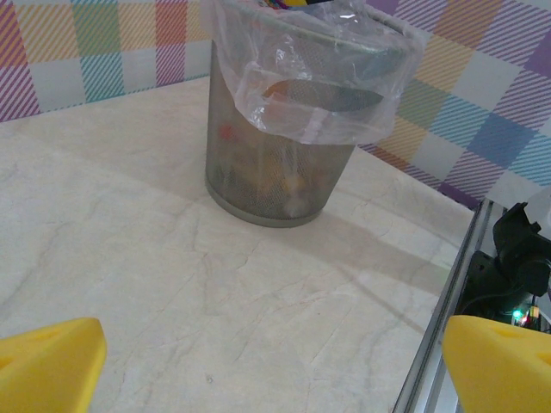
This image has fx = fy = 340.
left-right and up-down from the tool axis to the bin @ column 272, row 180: 0.3 cm to the right / 9.3 cm down
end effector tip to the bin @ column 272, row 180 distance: 36.6 cm
